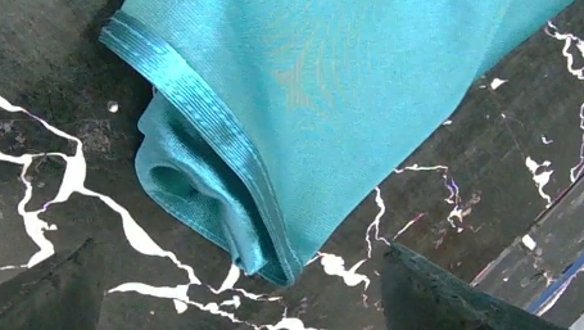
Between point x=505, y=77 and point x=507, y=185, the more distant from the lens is point x=507, y=185.
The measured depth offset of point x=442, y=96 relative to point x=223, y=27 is 6 centimeters.
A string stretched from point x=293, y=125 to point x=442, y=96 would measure 6 centimeters.
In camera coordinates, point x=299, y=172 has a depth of 17 centimeters.
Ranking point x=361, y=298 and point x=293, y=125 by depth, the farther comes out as point x=361, y=298.
